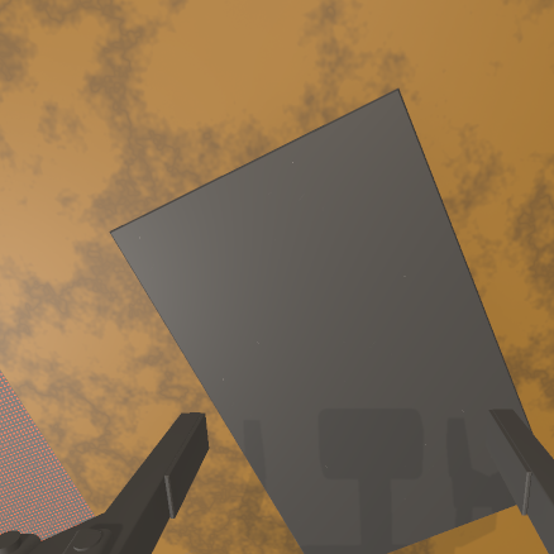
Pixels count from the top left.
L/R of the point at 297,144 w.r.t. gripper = left
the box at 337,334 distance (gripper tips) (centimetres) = 6.5
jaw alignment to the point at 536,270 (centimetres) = right 11.4, then up 1.8
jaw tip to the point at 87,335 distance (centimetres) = 21.2
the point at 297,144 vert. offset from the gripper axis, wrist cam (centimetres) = up 8.4
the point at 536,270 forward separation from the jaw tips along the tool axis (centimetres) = 14.5
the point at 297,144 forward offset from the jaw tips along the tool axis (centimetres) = 6.4
